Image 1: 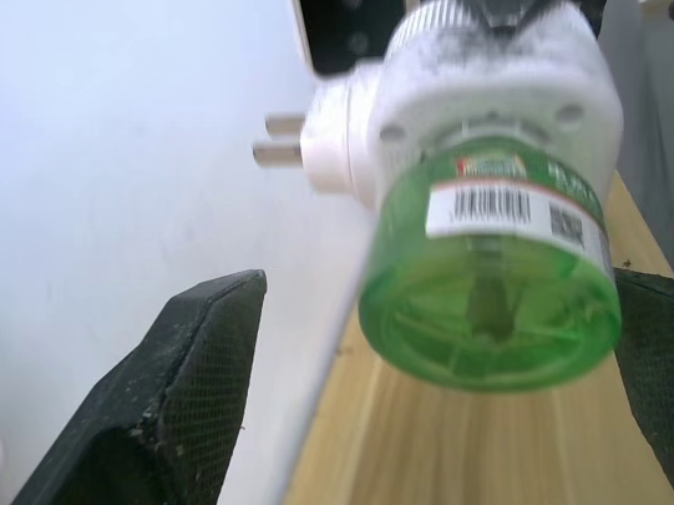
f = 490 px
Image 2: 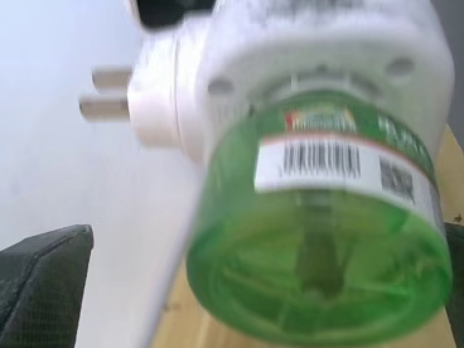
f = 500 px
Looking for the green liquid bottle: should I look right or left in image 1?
right
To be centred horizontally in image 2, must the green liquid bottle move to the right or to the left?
left
